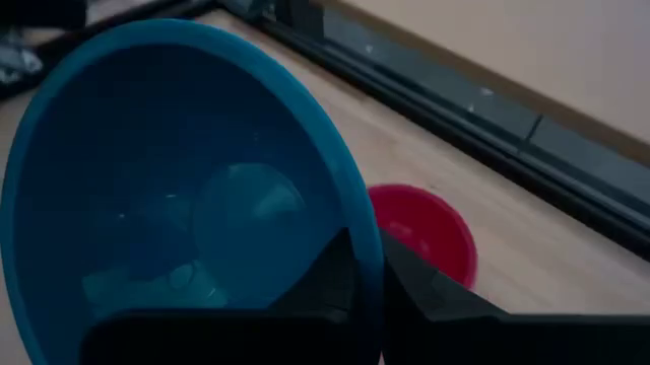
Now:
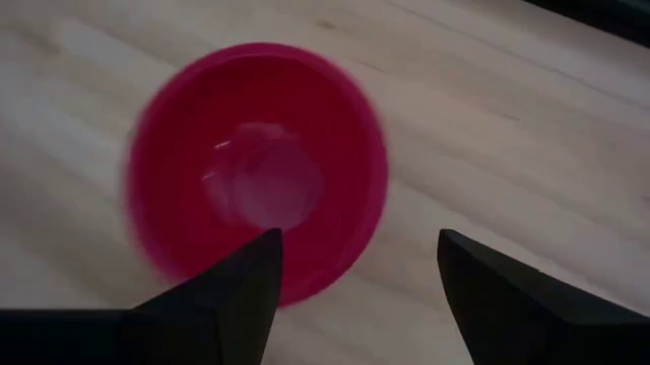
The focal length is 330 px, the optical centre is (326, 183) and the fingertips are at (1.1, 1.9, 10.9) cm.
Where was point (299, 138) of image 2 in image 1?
[419, 239]
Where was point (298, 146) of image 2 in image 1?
[418, 243]
